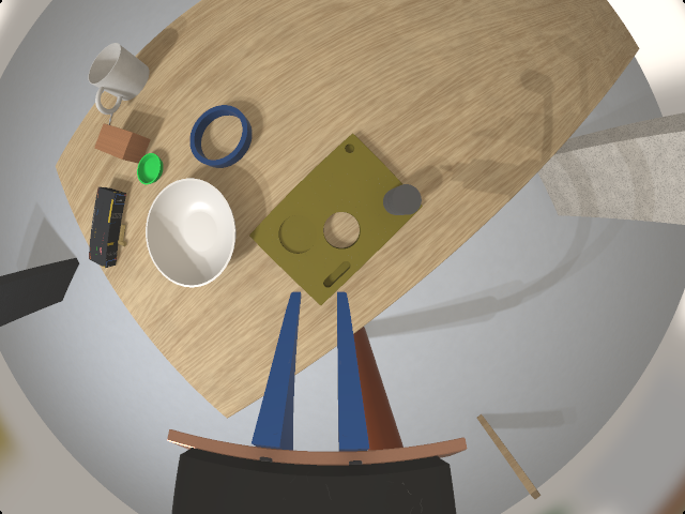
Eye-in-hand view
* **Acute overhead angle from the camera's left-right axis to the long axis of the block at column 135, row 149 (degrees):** 24°
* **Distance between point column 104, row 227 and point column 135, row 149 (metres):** 0.140 m
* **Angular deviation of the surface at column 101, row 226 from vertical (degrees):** 90°
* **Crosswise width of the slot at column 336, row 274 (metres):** 0.013 m
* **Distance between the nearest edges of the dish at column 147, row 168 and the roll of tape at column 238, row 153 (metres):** 0.064 m
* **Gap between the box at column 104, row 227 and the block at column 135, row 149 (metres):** 0.055 m
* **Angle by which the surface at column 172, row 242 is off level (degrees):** 38°
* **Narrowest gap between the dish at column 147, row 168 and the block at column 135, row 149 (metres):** 0.006 m
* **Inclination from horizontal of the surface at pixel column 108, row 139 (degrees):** 0°
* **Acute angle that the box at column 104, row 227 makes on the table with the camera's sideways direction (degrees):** 73°
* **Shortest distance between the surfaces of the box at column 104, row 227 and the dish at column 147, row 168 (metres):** 0.044 m
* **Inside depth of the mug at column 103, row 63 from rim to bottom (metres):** 0.088 m
